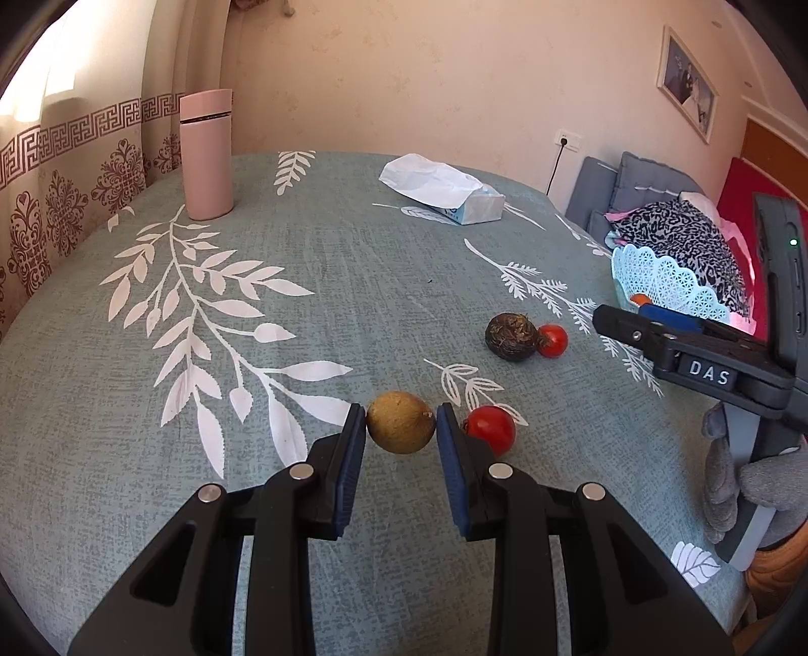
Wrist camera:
If this image were a map with north pointing down, which of the red tomato-like fruit at (492, 424) or the pink bottle at (206, 110) would lie further north?
the red tomato-like fruit

If the gripper traveled in a straight line from the camera to each object, which trip would be shorter, the pink bottle at (206, 110) or the red tomato-like fruit at (492, 424)?
the red tomato-like fruit

If the image were rotated 180 degrees, which side of the small red tomato at (554, 340) would the pink bottle at (206, 110) be on, right or left?
right

If the red tomato-like fruit at (492, 424) and the pink bottle at (206, 110) were towed in a line straight toward the camera, would the pink bottle at (206, 110) be in front?
no

Someone sees this photo reflected in a mirror. Which half, left or right, should they look at to find the pink bottle at (206, 110)?
right

A helper must lay a rope straight from the camera to one object. Which requires the longest rope, the yellow-brown fruit at (399, 420) or the small red tomato at (554, 340)?
the small red tomato

